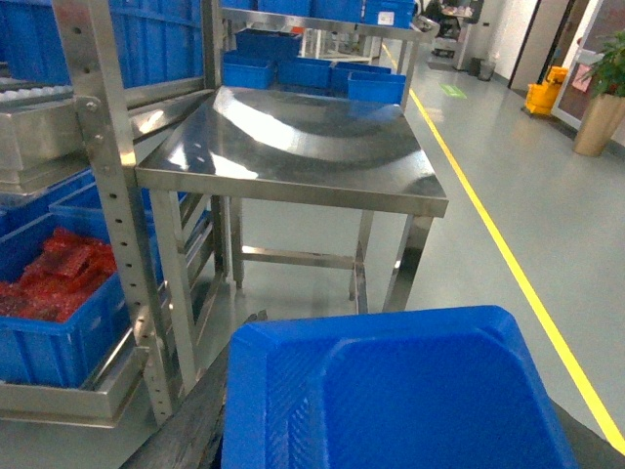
### Depth reading at the blue bin at pixel x=59, y=337 in millimeters? Return JSON.
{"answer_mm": 717}

### The spot at x=201, y=98 is how far from the camera in millimeters? Return JSON.
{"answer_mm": 1060}

### What is the depth value of the spot at x=84, y=266 in millimeters? Return JSON.
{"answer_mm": 1038}

### need distance the blue bin at pixel x=59, y=337 to the spot at x=197, y=81
Use millimeters. Return JSON.
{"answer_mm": 753}

### How far back from the lens is the spot at x=115, y=78 in millimeters? Return JSON.
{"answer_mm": 572}

